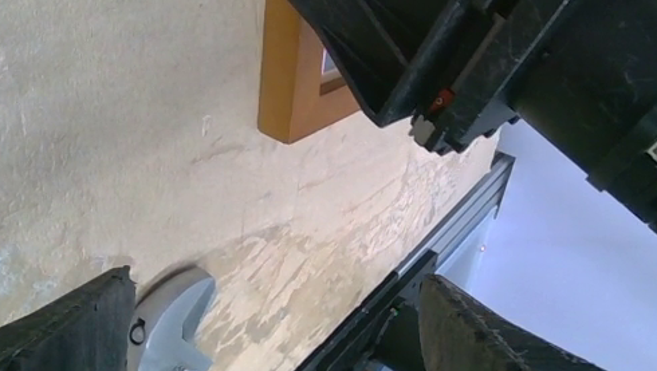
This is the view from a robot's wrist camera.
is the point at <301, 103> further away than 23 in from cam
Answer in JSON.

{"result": false}

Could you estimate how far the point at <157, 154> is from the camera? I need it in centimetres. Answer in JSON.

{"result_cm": 23.1}

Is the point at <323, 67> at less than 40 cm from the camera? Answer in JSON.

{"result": true}

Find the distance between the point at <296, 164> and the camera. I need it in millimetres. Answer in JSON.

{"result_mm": 322}

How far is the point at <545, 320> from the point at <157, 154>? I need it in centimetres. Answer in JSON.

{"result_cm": 72.1}

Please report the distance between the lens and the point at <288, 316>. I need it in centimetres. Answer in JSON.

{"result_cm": 39.7}

